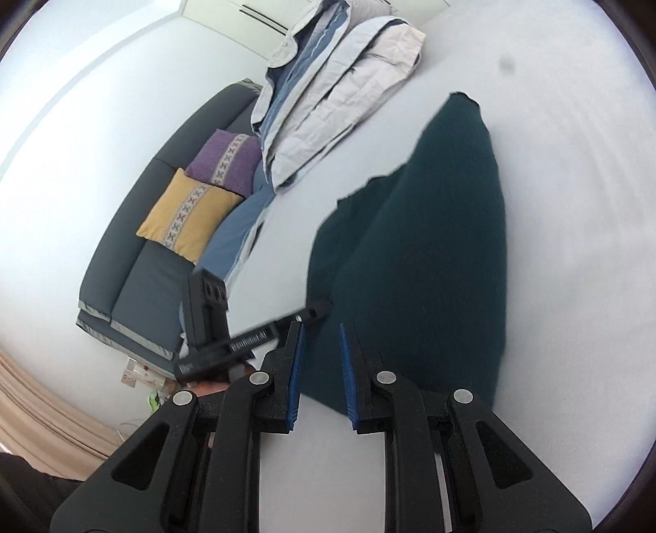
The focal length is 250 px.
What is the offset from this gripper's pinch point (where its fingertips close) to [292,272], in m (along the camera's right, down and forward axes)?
(-0.057, -0.017, 0.265)

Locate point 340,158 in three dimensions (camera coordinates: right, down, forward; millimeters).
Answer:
(27, -211, 492)

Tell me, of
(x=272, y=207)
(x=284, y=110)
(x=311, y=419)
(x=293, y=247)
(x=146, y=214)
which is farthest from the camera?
(x=146, y=214)

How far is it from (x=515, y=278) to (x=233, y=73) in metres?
2.285

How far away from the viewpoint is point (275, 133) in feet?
2.141

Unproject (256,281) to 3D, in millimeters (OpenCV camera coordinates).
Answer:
(-155, 46, 530)

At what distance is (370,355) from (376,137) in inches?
15.72

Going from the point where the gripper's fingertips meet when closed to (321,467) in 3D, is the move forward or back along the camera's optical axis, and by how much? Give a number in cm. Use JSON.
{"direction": "forward", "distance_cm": 2.5}

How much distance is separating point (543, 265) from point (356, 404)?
0.132 meters

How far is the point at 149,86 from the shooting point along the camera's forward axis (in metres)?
1.142

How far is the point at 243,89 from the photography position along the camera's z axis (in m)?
1.455

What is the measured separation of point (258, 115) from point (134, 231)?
82.9 centimetres

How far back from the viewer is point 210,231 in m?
1.053

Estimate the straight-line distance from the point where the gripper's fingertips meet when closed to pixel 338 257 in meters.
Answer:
0.153

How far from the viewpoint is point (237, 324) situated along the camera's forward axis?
492 mm

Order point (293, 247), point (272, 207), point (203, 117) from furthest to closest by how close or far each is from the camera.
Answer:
point (203, 117) > point (272, 207) > point (293, 247)

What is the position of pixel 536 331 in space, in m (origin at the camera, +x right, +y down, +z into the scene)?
(0.113, 0.039, 0.096)

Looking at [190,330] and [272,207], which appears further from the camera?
[272,207]

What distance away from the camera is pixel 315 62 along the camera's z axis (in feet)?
1.522

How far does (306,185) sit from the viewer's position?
587 millimetres

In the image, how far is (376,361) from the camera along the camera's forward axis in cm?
8.8

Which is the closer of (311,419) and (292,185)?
(311,419)

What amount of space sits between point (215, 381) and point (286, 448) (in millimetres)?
97

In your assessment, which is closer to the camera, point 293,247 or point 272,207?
point 293,247

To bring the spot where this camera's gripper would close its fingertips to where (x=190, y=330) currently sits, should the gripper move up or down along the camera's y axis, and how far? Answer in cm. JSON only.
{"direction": "down", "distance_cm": 3.4}

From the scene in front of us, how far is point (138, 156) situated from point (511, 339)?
1817 mm

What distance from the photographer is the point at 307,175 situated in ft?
2.078
